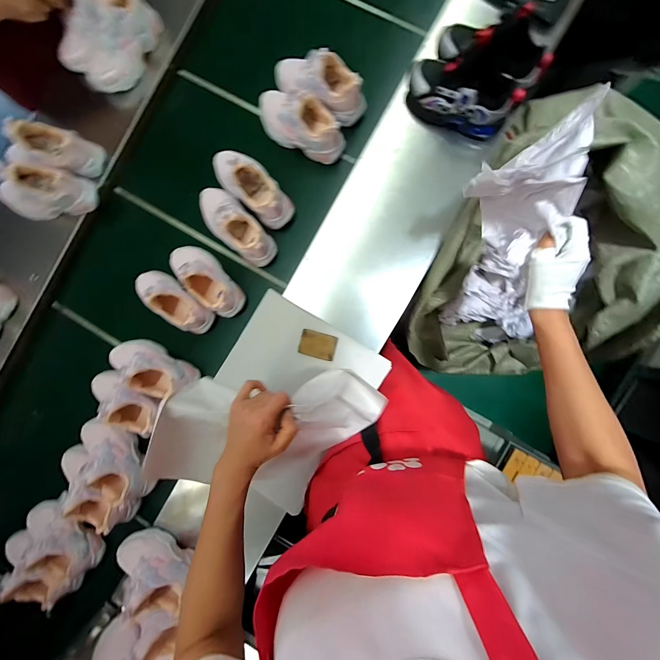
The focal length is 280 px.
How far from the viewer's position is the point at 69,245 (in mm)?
655

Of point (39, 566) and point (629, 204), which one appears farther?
point (39, 566)

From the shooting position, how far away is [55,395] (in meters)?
0.80

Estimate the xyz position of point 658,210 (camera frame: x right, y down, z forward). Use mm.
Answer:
(542, -196, 467)

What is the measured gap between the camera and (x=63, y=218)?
663 mm

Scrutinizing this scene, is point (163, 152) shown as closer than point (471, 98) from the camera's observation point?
No

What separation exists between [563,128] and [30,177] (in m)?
0.91

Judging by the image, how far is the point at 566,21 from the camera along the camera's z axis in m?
0.56

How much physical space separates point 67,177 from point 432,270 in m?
0.77

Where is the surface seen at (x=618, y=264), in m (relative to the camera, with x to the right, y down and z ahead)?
(0.557, -0.127, 0.548)

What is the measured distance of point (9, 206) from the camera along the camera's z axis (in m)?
0.64

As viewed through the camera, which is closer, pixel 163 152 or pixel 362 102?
pixel 362 102

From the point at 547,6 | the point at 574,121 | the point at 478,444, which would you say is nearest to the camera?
the point at 574,121

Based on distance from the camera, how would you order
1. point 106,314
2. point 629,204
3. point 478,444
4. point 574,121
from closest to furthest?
1. point 574,121
2. point 478,444
3. point 629,204
4. point 106,314

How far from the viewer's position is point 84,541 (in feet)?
2.01

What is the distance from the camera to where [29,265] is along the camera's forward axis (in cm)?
67.0

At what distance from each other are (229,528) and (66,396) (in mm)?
794

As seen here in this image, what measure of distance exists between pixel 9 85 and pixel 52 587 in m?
1.18

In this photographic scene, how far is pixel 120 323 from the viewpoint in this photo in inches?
39.77

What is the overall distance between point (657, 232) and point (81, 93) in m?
1.35

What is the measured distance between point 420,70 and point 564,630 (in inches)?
30.08

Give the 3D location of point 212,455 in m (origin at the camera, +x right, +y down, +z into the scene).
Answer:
(-0.174, 0.186, 0.419)

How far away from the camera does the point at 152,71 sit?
2.137 ft
